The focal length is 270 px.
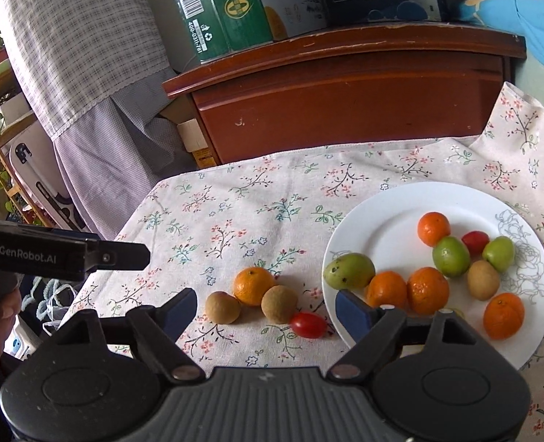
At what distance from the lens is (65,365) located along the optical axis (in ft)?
0.149

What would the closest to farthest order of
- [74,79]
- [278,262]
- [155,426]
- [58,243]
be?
1. [155,426]
2. [58,243]
3. [278,262]
4. [74,79]

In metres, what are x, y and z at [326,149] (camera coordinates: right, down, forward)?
(0.075, -0.099, 0.360)

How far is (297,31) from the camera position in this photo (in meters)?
0.320

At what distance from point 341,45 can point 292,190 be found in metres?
0.186

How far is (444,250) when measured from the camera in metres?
0.172

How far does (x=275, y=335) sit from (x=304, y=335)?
0.028 m

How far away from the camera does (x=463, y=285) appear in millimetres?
166

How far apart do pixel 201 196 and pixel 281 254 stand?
0.613 ft

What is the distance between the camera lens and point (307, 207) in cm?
29.9

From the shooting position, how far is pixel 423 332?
7.5cm

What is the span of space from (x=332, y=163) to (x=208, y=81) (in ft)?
0.639

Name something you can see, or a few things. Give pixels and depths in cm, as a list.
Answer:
- white plate (378,217): 24.1 cm
- cherry tomato (308,325): 17.8 cm

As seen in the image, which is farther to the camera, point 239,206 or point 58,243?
point 239,206

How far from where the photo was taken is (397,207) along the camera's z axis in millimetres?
244

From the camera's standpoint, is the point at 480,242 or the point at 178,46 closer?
the point at 480,242

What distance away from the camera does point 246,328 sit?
0.682ft

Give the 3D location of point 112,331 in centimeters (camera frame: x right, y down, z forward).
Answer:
(-5.4, 3.7, 7.5)
